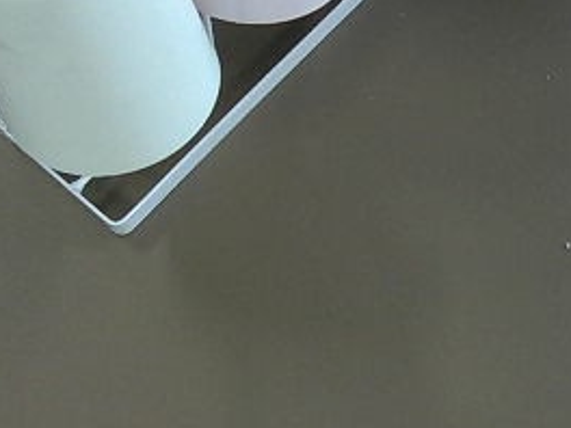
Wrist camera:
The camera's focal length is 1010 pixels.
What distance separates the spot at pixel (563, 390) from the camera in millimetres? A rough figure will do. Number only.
397
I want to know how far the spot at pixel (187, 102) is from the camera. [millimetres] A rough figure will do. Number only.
336
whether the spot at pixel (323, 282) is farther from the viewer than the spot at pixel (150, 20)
yes
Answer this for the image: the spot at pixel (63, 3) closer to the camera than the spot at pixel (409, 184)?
yes
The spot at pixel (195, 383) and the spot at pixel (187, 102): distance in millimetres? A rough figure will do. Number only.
125
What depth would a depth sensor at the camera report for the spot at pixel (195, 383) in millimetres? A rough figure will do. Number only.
404
